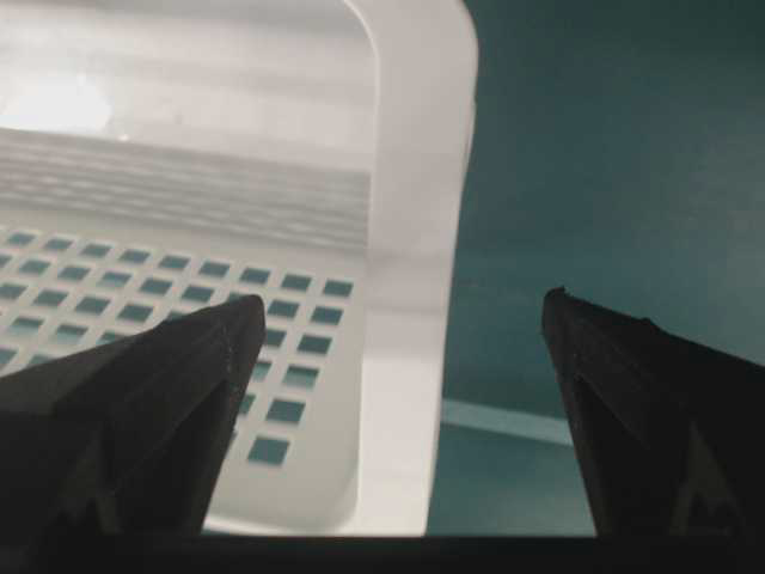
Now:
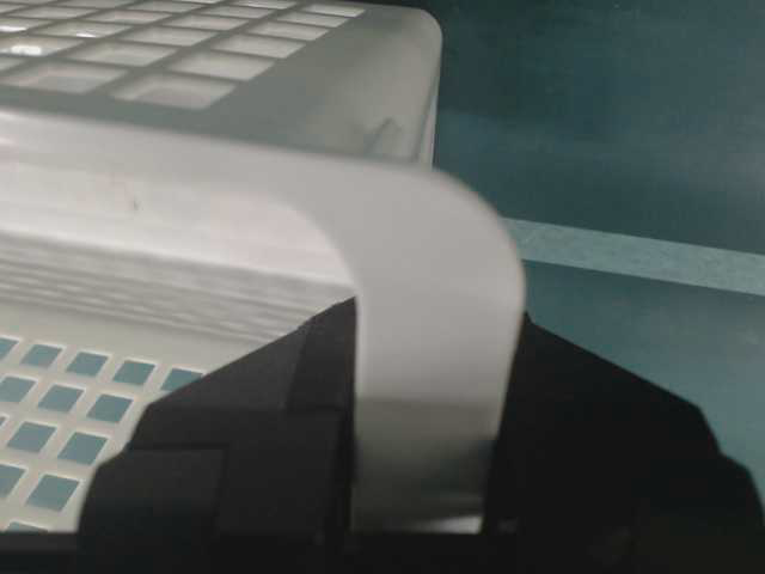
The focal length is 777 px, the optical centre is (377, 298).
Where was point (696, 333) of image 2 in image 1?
[567, 468]
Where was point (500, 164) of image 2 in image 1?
hidden
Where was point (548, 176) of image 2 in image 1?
[464, 377]
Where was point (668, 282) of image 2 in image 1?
[546, 439]
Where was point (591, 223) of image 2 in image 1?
[494, 404]
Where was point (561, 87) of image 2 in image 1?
[468, 330]
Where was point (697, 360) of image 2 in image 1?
[570, 485]
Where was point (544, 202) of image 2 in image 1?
[463, 391]
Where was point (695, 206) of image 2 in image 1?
[556, 396]
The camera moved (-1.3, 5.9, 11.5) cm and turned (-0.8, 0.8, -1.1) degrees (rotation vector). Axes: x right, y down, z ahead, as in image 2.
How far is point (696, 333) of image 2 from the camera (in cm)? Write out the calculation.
Same point in image 1: (567, 468)
Lens distortion: small
Without the rotation = (567, 468) rotated by (0.8, -0.8, 1.1) degrees = (552, 460)
Parallax in x = 552 - 696 = -144 px
Pixels from centre = 552 - 377 = 175 px
Depth = (focal length * move right - pixels from centre * move ahead) / parallax = (777 * (-1.3) - 175 * 11.5) / (-144) = (-1010.1 - 2012.5) / (-144) = -3022.6 / (-144) = 21.0 cm
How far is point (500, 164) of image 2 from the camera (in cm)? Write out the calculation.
Same point in image 1: hidden, so can't triangulate
Estimated depth ≈ 19.6 cm
